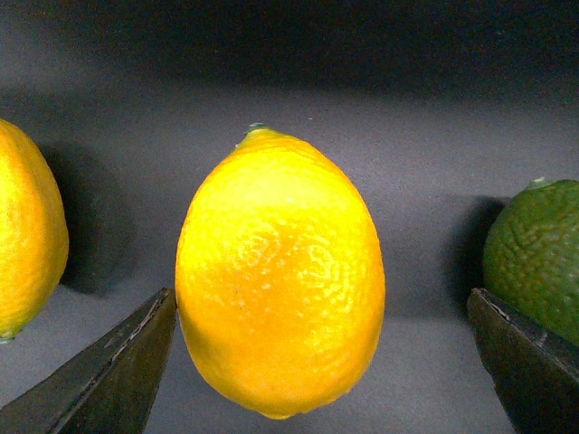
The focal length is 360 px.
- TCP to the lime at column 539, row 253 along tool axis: 0.6 in
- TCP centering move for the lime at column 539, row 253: 2.7 in to the right / 0.3 in up
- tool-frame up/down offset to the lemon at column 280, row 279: 0.6 in up
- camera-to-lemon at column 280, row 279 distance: 3.3 in
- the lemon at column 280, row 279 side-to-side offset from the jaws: 0.4 in to the left
